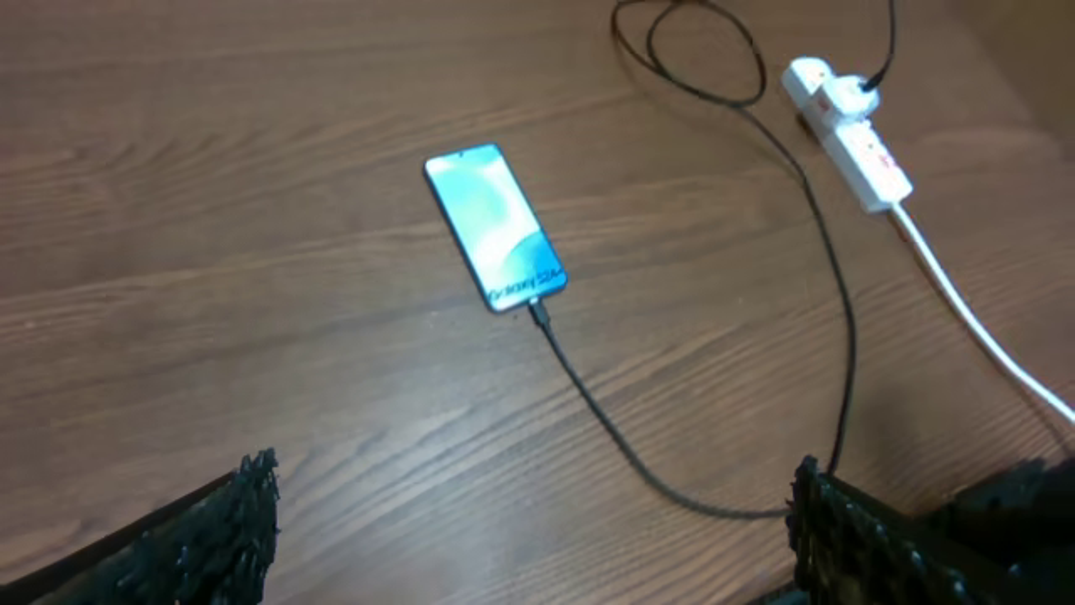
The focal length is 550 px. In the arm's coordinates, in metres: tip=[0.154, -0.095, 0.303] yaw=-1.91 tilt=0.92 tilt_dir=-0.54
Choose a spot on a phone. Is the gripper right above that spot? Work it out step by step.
Phone: pixel (516, 269)
Spot straight below the gripper: (414, 542)
Error right in the image ≈ 0.062 m
Error up in the image ≈ 0.217 m
Image right, in the arm's axes = (cos(yaw), sin(yaw)) = (cos(-1.91), sin(-1.91)) = (-0.333, -0.943)
Image up, in the arm's axes = (-sin(yaw), cos(yaw)) = (0.943, -0.333)
Move = error right · image right + error up · image up = 0.062 · (-0.333, -0.943) + 0.217 · (0.943, -0.333) = (0.184, -0.131) m
Target = tip + move = (0.154, -0.095) + (0.184, -0.131) = (0.338, -0.226) m
Length of the move = √(0.184² + (-0.131)²) = 0.226 m
Lined up (within 0.02 m)? 0.226 ≥ 0.02, so no
